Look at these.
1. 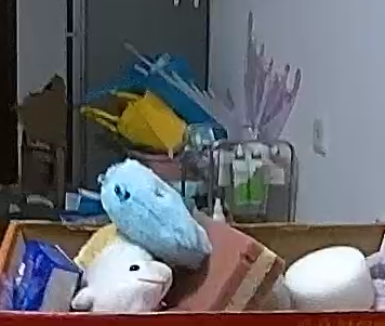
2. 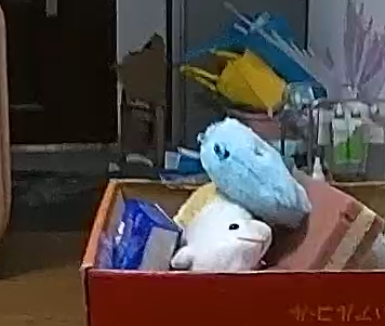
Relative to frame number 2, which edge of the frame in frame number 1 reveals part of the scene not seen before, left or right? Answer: right
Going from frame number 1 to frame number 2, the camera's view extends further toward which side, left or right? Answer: left
